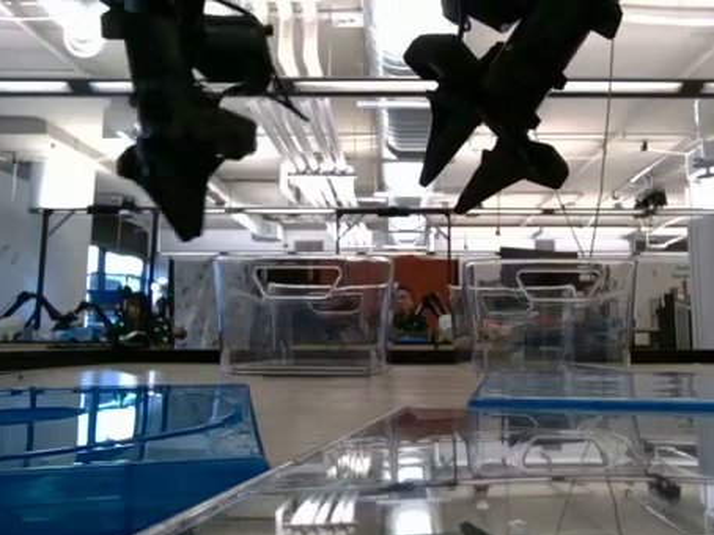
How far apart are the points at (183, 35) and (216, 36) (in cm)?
3.1
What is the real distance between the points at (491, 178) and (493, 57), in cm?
10.7
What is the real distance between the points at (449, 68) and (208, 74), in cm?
29.0
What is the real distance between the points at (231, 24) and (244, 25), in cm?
1.2
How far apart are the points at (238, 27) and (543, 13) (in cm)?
29.7
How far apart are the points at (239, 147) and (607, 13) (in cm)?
37.1
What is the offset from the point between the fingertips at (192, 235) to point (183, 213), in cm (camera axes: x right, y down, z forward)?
-0.1, -1.9, -2.0
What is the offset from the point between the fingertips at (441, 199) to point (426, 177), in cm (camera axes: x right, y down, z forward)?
-1.4, -1.5, -2.1
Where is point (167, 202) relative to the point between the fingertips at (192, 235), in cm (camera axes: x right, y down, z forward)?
-2.5, -3.3, 0.0
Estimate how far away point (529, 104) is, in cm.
43.3
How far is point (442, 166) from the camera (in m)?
0.432
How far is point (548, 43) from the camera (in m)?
0.424
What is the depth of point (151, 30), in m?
0.474
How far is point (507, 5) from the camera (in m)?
0.445
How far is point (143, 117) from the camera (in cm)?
47.9
